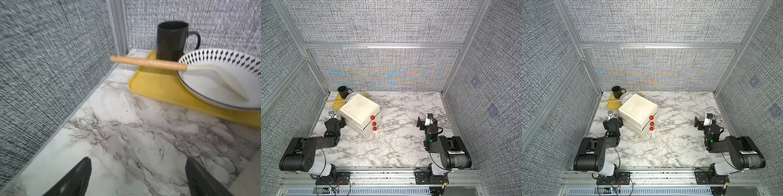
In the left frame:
| the patterned white plate seen at (257,85) depth value | 215mm |
| nearer item, the black mug seen at (171,40) vs point (9,49) | point (9,49) |
| camera range to point (113,105) | 239mm |
| shallower of point (210,44) and point (13,104) | point (13,104) |
| the yellow tray seen at (158,85) depth value | 257mm |
| relative depth point (198,36) wrt point (38,62) | 45mm |
| point (75,171) observed depth | 76mm |
